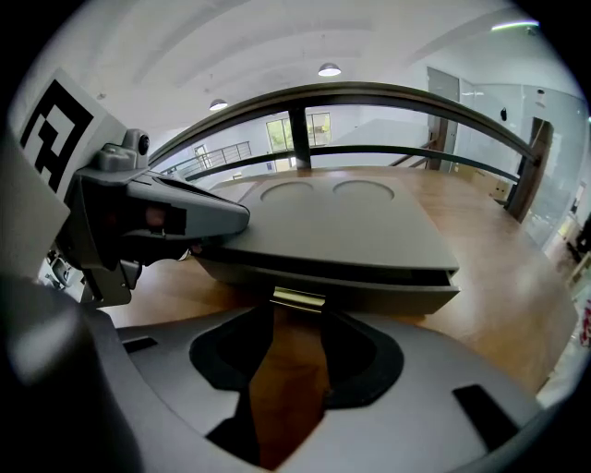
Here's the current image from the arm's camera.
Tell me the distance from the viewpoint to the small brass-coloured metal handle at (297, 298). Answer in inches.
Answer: About 4 in
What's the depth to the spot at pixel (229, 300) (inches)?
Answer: About 5 in
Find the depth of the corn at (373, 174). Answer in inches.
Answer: I can't find the corn in this picture.
